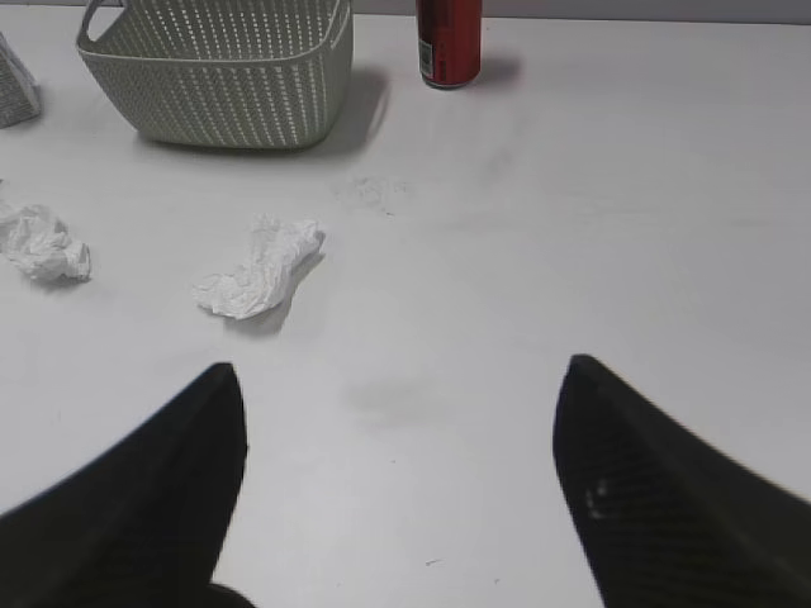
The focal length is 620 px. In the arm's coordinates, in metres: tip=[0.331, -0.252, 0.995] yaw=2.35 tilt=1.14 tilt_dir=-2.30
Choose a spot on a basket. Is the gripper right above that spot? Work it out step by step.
Basket: at (223, 75)
Where the gripper would land: below the picture
Gap right in the picture ≈ -0.138 m
Gap up in the picture ≈ 0.347 m
Picture right, in the arm's axes = (cos(yaw), sin(yaw)) = (cos(2.35), sin(2.35)) = (-0.703, 0.711)
Picture up, in the arm's axes = (-sin(yaw), cos(yaw)) = (-0.711, -0.703)
Move = gap right * picture right + gap up * picture up = -0.138 * (-0.703, 0.711) + 0.347 * (-0.711, -0.703) = (-0.150, -0.342) m
Goal = tip + move = (0.331, -0.252) + (-0.150, -0.342) = (0.181, -0.594) m
Distance to move = sqrt((-0.150)^2 + (-0.342)^2) = 0.373 m
Lined up (within 0.02 m)? 0.373 >= 0.02, so no
